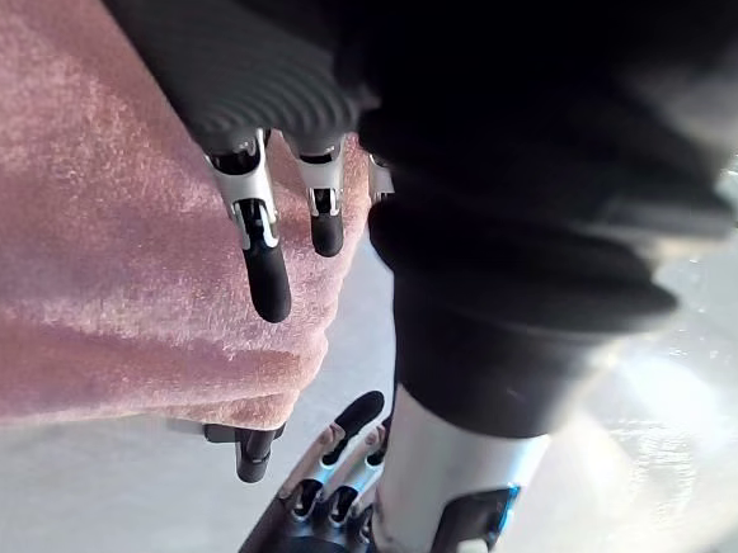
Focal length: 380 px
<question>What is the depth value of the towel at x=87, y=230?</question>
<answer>It's 17.4cm away.</answer>
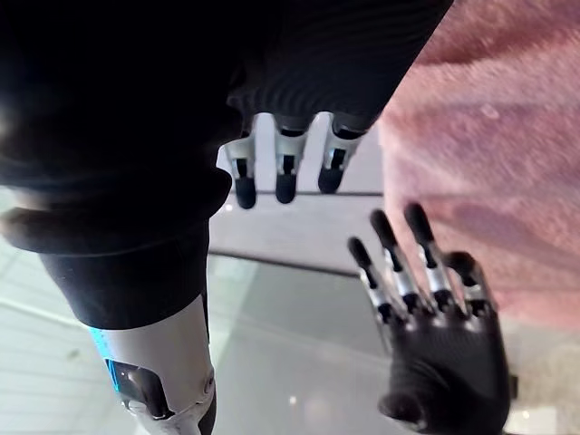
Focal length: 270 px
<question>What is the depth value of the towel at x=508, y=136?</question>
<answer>It's 19.3cm away.</answer>
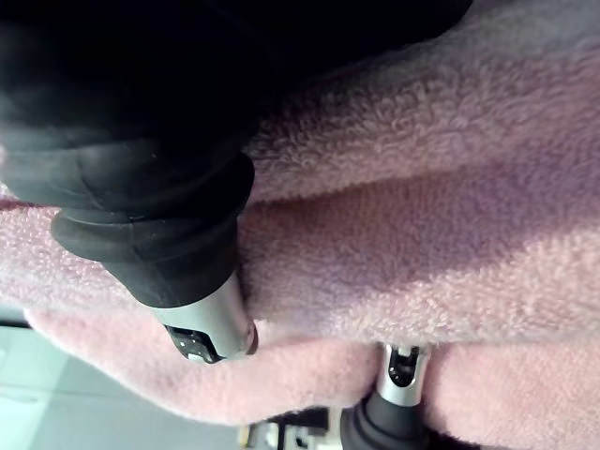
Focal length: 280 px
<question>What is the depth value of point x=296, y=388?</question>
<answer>It's 13.9cm away.</answer>
